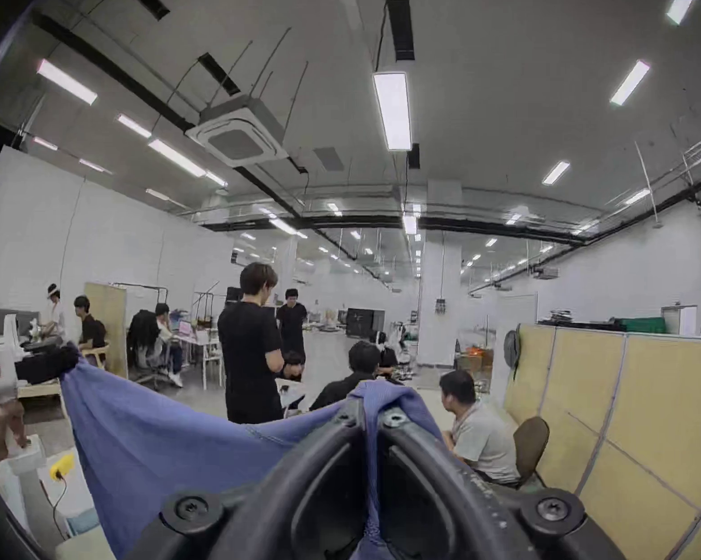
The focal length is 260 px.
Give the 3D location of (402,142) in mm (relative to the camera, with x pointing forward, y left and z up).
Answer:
(2606, -559, 1575)

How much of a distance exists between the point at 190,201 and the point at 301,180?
428.3 centimetres

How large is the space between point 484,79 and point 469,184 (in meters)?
3.699

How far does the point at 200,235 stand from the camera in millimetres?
5677

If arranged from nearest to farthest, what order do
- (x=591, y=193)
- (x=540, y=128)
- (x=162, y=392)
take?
1. (x=162, y=392)
2. (x=540, y=128)
3. (x=591, y=193)

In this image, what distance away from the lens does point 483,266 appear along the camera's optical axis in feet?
23.432

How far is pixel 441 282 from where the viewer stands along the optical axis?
6.247 metres

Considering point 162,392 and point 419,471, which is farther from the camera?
point 162,392

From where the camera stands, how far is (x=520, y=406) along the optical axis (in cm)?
216.4

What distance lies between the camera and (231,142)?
267.6cm

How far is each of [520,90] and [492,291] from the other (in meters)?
5.517

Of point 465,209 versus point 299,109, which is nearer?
point 299,109

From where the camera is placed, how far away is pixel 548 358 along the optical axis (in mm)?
1842

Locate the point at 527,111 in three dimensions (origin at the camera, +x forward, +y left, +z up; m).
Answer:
(3.300, -3.169, 3.252)

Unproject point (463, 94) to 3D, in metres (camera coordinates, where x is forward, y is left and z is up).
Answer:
(3.452, -1.894, 3.353)

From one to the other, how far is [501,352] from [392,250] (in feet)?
17.131

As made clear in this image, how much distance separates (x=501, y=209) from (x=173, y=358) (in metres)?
8.256

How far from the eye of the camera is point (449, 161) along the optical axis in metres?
5.637

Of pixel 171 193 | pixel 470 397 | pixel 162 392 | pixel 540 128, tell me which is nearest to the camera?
pixel 470 397

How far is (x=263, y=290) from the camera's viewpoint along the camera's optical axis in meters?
1.513

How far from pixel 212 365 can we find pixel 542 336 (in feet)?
17.743

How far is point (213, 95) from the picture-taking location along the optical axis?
289.1cm

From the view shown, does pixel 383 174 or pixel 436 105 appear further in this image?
pixel 383 174
